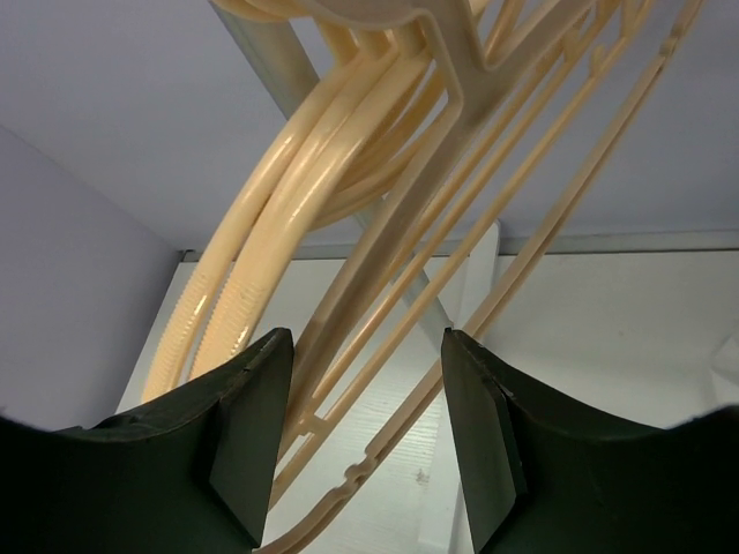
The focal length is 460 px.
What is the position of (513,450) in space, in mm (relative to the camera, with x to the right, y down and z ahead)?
(24, 29, 75)

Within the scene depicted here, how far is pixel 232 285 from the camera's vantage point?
0.141m

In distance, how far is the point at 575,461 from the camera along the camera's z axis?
5.2cm

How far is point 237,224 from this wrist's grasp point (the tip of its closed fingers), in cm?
5.6

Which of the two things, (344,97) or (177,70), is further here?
(177,70)

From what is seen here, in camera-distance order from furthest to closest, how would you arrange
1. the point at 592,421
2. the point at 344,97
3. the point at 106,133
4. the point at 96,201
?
the point at 96,201 > the point at 106,133 > the point at 344,97 > the point at 592,421

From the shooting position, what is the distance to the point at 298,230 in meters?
0.136

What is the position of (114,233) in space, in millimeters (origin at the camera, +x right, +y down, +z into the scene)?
(-395, -65, 712)

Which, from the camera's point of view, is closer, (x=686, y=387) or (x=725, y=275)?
(x=686, y=387)

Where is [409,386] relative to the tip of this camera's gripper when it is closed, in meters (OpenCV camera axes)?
(0.049, 0.103, 0.359)

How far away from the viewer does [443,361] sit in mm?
141

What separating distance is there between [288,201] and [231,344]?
47 mm

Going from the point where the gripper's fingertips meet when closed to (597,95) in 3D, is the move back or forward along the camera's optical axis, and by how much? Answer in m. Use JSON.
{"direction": "forward", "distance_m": 0.213}

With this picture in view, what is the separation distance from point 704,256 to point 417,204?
44.0 centimetres

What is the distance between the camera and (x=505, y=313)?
505 millimetres

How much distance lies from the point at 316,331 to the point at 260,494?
0.051 meters

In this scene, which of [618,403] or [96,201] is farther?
[96,201]

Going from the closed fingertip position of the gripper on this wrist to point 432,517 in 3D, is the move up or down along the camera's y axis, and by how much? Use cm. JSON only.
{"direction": "down", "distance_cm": 20.3}

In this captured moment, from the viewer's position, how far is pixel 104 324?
0.696 meters

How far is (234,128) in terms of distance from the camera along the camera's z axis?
0.487 metres

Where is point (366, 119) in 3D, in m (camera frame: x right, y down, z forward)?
(0.000, -0.047, 0.138)

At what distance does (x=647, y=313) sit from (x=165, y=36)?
52.0 cm

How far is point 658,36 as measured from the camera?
1.003ft

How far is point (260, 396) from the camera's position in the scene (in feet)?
0.355

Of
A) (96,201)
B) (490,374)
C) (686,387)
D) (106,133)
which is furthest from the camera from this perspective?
(96,201)

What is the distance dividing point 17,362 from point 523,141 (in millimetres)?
671

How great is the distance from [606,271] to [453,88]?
0.408m
